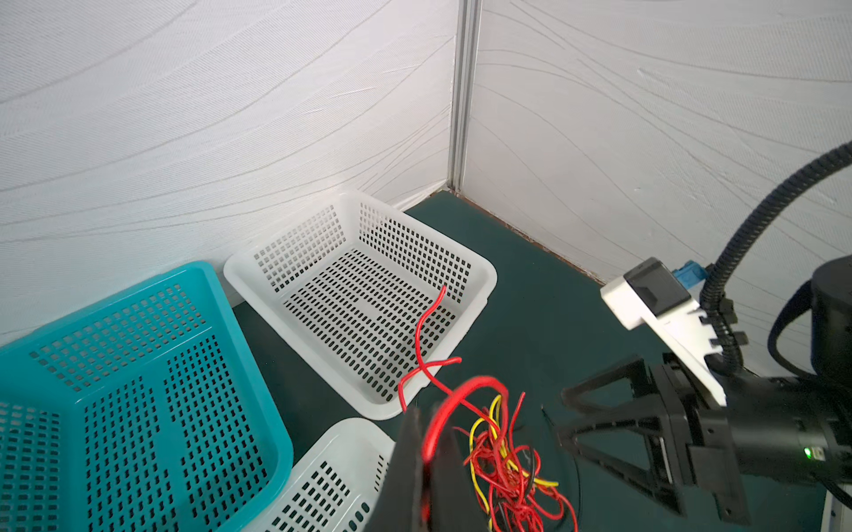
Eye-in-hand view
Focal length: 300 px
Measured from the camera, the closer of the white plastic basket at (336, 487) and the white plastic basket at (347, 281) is the white plastic basket at (336, 487).
